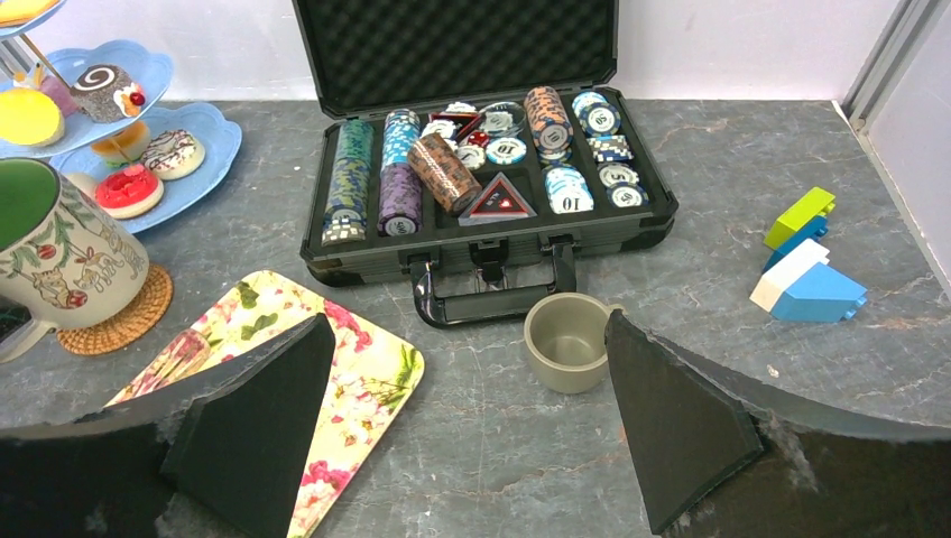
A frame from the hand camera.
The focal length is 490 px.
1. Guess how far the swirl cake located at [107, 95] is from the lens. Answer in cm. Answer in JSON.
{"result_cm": 48.8}
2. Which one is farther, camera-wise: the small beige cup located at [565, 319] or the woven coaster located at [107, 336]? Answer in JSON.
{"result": "woven coaster"}
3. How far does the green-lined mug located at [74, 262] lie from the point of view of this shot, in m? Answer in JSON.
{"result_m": 0.381}
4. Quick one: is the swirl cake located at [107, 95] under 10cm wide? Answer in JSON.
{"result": true}
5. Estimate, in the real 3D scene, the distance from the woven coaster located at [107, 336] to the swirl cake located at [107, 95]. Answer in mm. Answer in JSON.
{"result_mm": 245}
